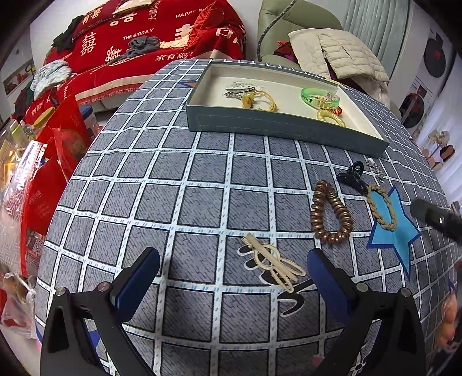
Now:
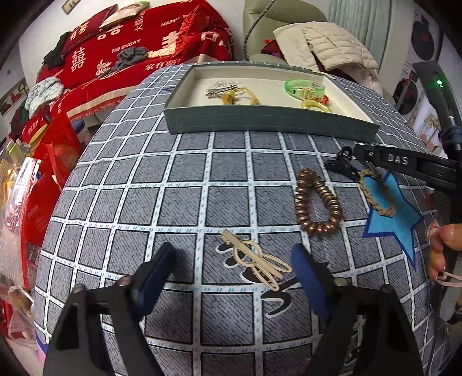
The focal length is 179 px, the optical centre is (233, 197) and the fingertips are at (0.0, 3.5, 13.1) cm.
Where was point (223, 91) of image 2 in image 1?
[242, 92]
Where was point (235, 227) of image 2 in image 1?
[256, 231]
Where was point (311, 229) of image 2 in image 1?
[324, 237]
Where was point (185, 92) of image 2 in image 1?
[203, 89]
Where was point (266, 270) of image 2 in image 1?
[283, 273]
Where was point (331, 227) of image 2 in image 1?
[342, 237]
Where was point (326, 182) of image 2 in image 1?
[338, 194]
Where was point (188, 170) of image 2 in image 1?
[209, 170]
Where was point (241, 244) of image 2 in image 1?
[262, 248]
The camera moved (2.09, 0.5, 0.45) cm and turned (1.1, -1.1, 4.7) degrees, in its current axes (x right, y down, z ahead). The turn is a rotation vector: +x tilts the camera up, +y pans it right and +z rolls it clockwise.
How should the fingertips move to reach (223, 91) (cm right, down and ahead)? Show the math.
Same point in image 1: (242, 92)
Lens distortion: too large to triangulate
Depth ≈ 24.9 cm
Right of the camera ≈ -1.6 cm
Down from the camera ≈ -17.0 cm
From the fingertips = (right, down, depth) - fingertips = (-1.6, -17.0, 24.9) - (0.0, 3.5, 13.1) = (-1.6, -20.5, 11.8) cm
Would closing now pinch that exact spot? no
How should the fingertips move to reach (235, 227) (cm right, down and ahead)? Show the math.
Same point in image 1: (256, 231)
Lens distortion: small
Corrected for the turn = (256, 231) rotated by (-1.1, 1.1, -4.7) degrees = (262, 233)
Disparity in x = 262 - 235 = 27 px
Pixels from centre = 262 - 233 = 29 px
Depth = (focal length × move right - pixels from centre × move ahead) / disparity = (179 × 2.09 - 29 × 0.45) / 27 = (374.11 - 13.05) / 27 = 361.06 / 27 = 13.4 cm
Right of the camera = (x - centre x) × depth / focal length = (235 - 233) × 13.4 / 179 = 0.1 cm
Down from the camera = (y - centre y) × depth / focal length = (227 - 197) × 13.4 / 179 = 2.2 cm
From the fingertips = (right, down, depth) - fingertips = (0.1, 2.2, 13.4) - (0.0, 3.5, 13.1) = (0.1, -1.3, 0.3) cm
Would closing now pinch that exact spot? maybe
